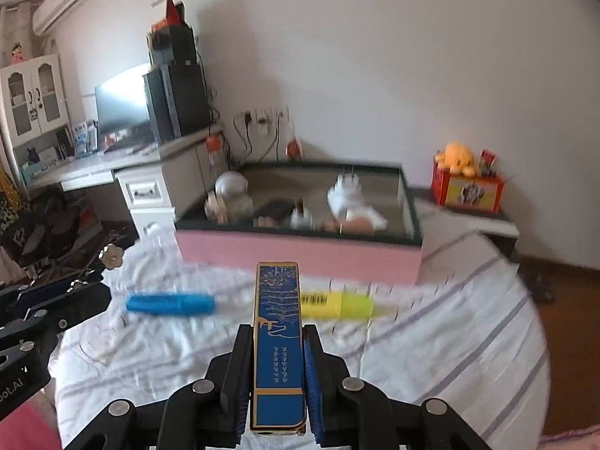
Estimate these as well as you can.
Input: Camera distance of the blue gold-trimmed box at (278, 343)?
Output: approximately 10.3 centimeters
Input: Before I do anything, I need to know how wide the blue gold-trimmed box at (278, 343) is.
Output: approximately 1.8 centimeters
